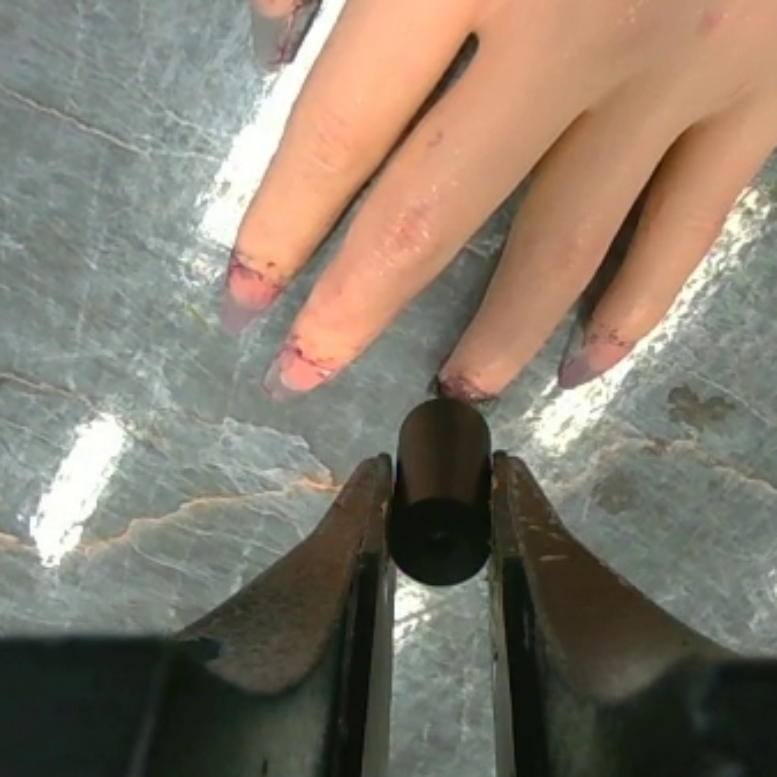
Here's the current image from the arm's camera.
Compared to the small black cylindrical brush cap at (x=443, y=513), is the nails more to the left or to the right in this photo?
left
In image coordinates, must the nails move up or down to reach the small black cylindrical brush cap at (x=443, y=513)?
down
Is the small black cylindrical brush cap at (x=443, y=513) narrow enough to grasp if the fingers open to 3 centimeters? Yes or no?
yes
